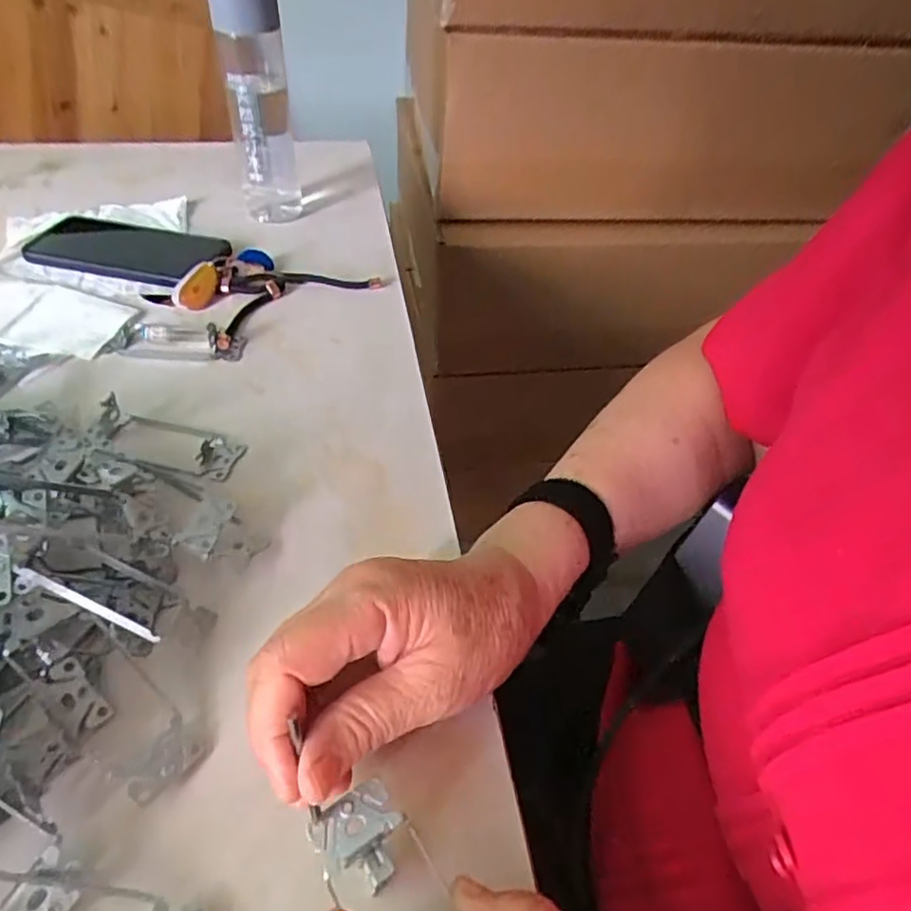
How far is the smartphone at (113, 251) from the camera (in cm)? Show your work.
Opposite edges: (44, 232), (223, 260)
Real size across the line of sight ~ 16.4 cm
Size in pixels = sqrt((223 - 44)**2 + (260 - 232)**2) = 181 px
Focal length ~ 640 px
Depth = focal length * real size / size in pixels = 640 * 16.4 / 181 = 58.0 cm
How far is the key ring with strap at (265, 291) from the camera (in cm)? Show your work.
Opposite edges: (142, 297), (385, 280)
Real size across the line of sight ~ 20.8 cm
Size in pixels = sqrt((385 - 142)**2 + (297 - 280)**2) = 244 px
Depth = focal length * real size / size in pixels = 640 * 20.8 / 244 = 54.6 cm
